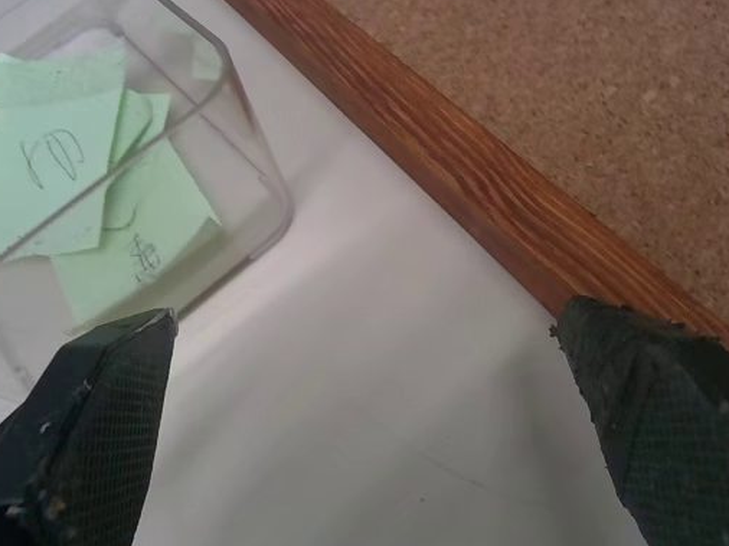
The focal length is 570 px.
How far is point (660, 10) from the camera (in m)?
0.157
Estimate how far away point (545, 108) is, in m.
0.153
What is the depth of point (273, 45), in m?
0.204
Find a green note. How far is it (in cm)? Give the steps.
Location: (176, 221)
Edges: (60, 284), (195, 183)
Size in pixels = sqrt((195 - 60)^2 + (284 - 183)^2) = 169 px
True size ≈ 4.7 cm
Distance from the camera = focal length * true size / size in pixels = 570 * 4.7 / 169 = 15.9 cm
